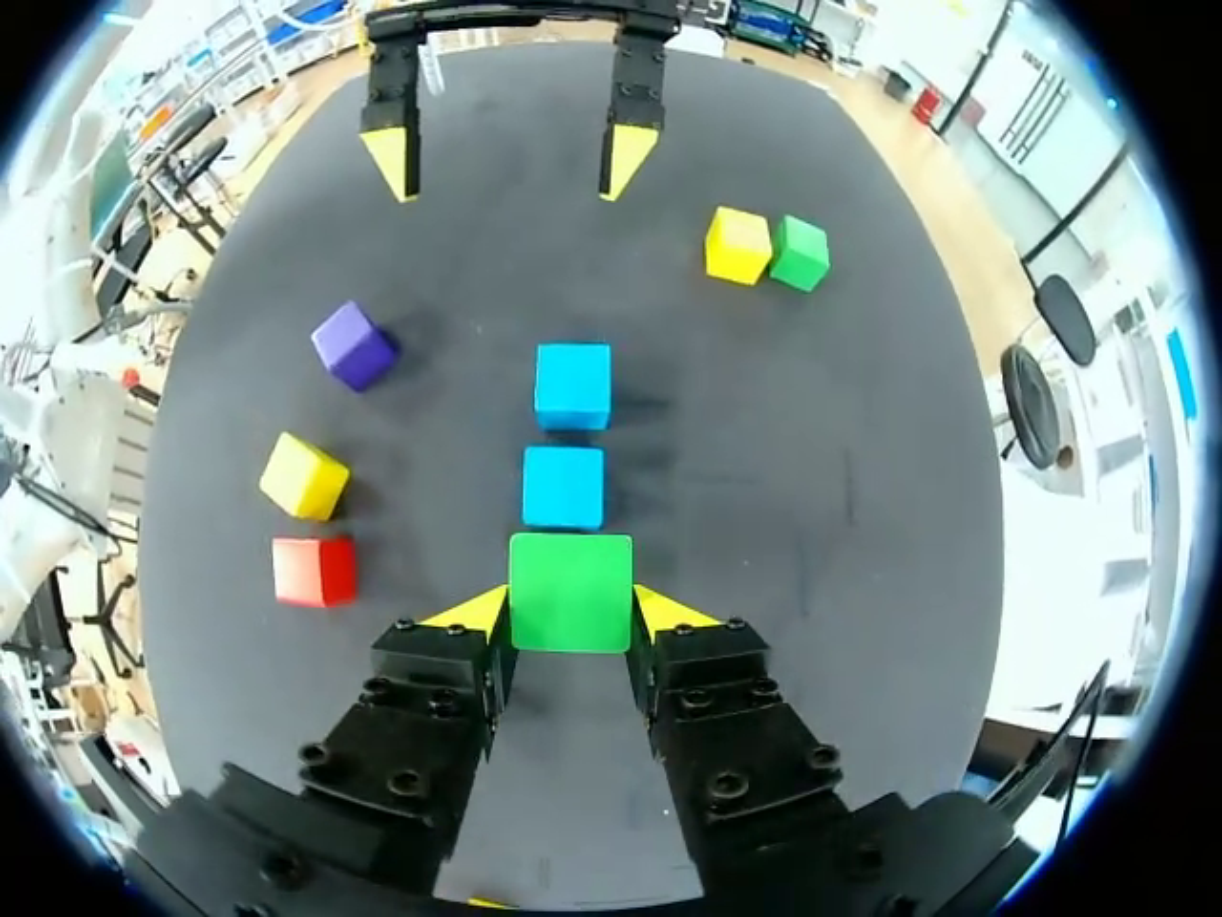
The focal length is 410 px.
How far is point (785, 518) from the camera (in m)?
0.177
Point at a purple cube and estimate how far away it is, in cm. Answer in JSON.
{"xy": [354, 352], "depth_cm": 16.7}
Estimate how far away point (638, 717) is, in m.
0.153
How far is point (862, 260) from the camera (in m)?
0.222
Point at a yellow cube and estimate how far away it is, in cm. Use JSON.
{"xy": [302, 478], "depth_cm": 14.8}
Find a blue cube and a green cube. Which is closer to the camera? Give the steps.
Blue cube: at (569, 371), depth ≈ 16.3 cm
Green cube: at (569, 581), depth ≈ 8.7 cm
Depths: 8.7 < 16.3
Answer: green cube
